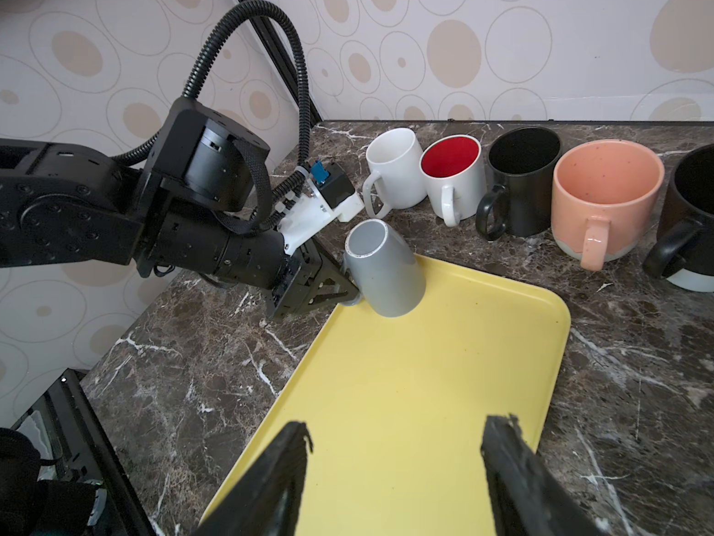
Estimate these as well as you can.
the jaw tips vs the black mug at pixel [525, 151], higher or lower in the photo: lower
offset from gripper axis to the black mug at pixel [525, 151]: right by 16.6 centimeters; up by 2.5 centimeters
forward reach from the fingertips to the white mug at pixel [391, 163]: 38.9 centimeters
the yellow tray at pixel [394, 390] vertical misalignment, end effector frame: down by 18.6 centimeters
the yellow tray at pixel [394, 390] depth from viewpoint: 33.8 centimeters
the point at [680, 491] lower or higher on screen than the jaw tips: lower
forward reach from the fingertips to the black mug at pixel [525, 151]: 33.4 centimeters
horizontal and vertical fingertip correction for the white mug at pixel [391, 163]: left by 0.0 centimeters; up by 0.2 centimeters
